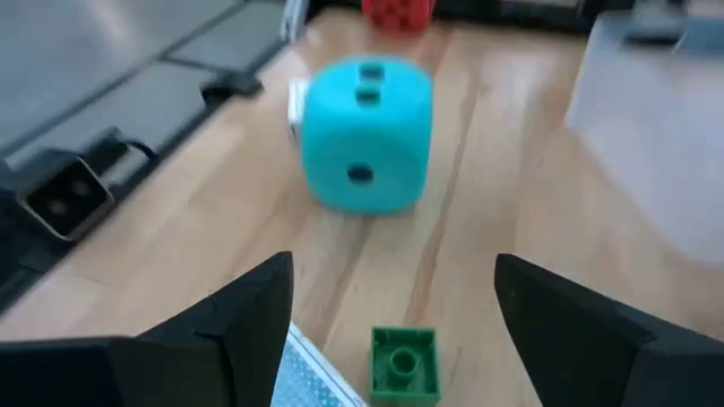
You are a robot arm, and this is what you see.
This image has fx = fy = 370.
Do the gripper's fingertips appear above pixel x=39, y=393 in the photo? Yes
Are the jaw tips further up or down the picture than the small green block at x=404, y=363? Up
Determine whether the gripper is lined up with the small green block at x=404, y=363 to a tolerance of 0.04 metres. No
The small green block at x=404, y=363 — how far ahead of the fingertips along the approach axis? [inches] 1.7 inches
